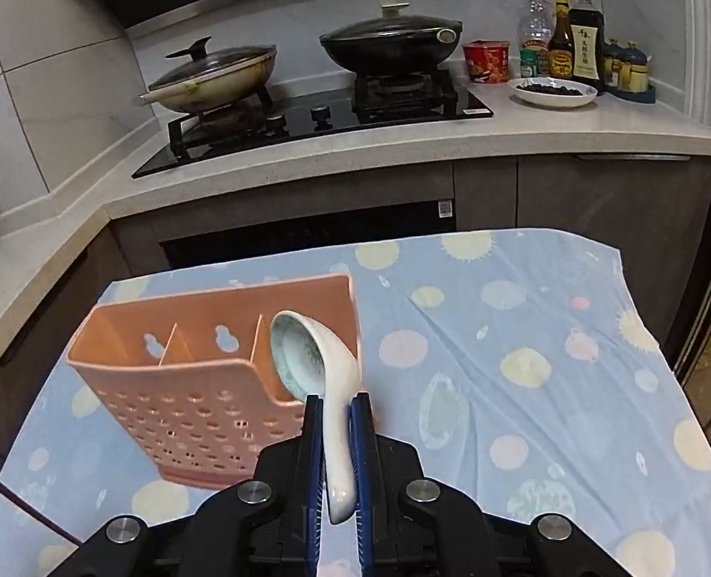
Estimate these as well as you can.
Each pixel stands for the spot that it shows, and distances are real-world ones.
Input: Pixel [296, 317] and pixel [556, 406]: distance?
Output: About 25.7 centimetres
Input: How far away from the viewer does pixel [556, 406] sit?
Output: About 31.3 centimetres
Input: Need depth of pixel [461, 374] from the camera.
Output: About 35.8 centimetres
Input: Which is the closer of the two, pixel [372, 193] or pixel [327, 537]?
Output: Pixel [327, 537]
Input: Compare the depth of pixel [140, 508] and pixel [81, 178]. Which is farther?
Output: Pixel [81, 178]
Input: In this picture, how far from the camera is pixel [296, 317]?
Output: About 16.1 centimetres
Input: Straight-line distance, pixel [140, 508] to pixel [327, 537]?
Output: About 16.1 centimetres
